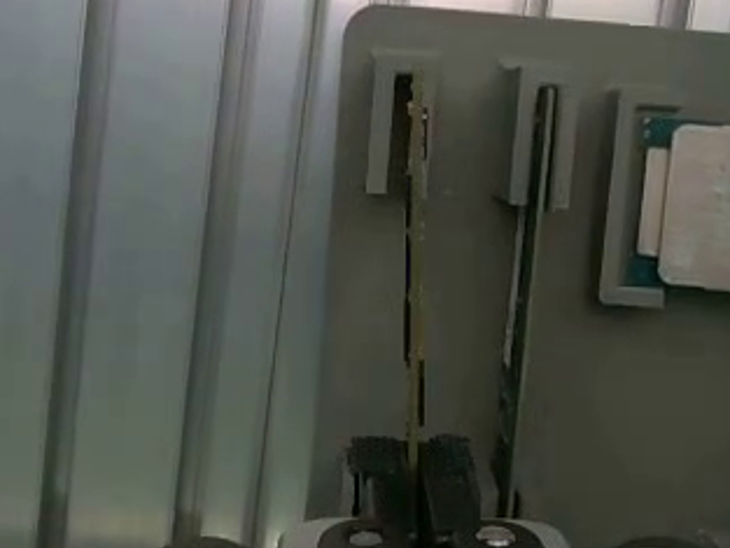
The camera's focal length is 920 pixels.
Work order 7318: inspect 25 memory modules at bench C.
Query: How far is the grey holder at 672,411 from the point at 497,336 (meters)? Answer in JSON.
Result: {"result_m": 0.054}
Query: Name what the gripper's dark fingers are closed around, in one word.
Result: Board
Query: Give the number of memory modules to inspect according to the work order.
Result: The work order calls for 25 memory modules to be inspected.
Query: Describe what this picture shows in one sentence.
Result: A gripper with dark textured fingers is at a thin upright board in a grey fixture, with another thin board and a metal-topped chip in holders to the right and a ribbed metallic surface on the left.
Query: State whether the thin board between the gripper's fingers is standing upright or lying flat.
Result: The thin board is standing upright, seen edge-on.
